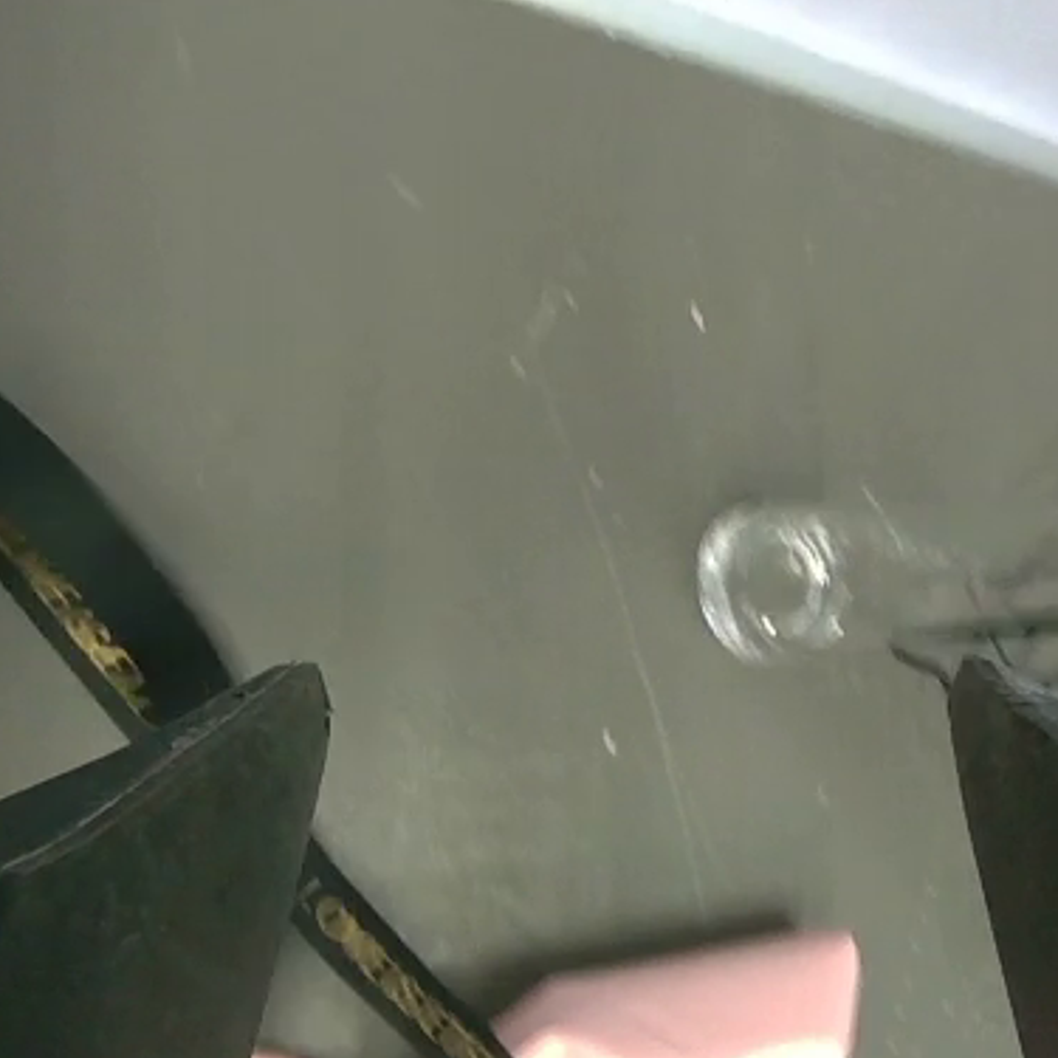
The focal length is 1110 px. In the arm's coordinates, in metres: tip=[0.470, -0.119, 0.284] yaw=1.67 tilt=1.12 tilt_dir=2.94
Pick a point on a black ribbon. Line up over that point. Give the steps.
Black ribbon: at (12, 492)
Going straight down, the gripper lands at: (242, 715)
Offset right in the picture ≈ -0.075 m
Offset up in the picture ≈ 0.068 m
Picture right, in the arm's axes = (cos(yaw), sin(yaw)) = (cos(1.67), sin(1.67)) = (-0.099, 0.995)
Picture up, in the arm's axes = (-sin(yaw), cos(yaw)) = (-0.995, -0.099)
Move = offset right × picture right + offset up × picture up = -0.075 × (-0.099, 0.995) + 0.068 × (-0.995, -0.099) = (-0.060, -0.081) m
Goal = tip + move = (0.470, -0.119) + (-0.060, -0.081) = (0.410, -0.200) m
Distance to move = √((-0.060)² + (-0.081)²) = 0.101 m
Already lined up (within 0.02 m)? 0.101 ≥ 0.02, so no
